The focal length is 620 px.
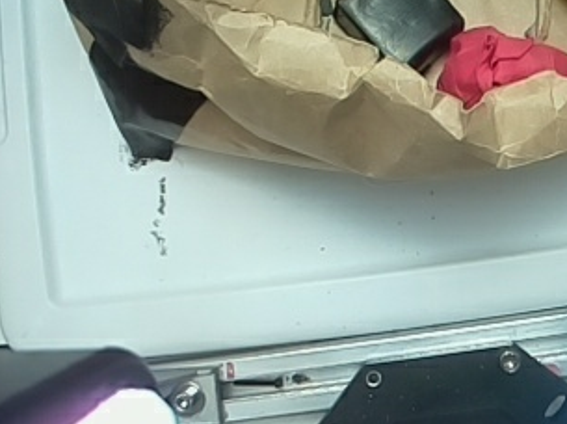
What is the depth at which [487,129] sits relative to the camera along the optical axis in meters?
0.202

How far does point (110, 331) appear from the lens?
33.6 centimetres

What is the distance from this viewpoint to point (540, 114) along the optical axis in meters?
0.199

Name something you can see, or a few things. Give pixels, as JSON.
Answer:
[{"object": "white lid", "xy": [370, 237]}]

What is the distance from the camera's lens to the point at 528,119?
20.0 cm

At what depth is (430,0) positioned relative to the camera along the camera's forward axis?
0.273 metres

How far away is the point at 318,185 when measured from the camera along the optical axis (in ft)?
1.037
